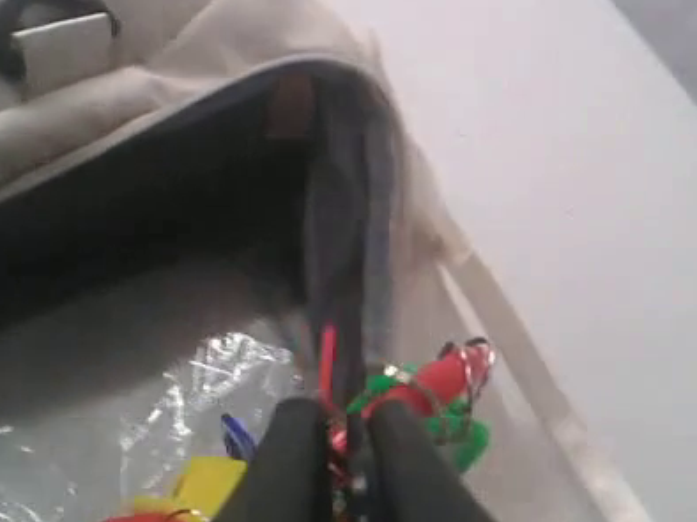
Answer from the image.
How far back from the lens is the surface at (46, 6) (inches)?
12.4
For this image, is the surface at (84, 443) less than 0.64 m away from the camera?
Yes
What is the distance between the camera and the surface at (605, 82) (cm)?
65.5
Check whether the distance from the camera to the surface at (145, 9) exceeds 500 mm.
No
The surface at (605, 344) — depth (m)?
0.528
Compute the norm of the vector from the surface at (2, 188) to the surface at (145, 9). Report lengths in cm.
8.5
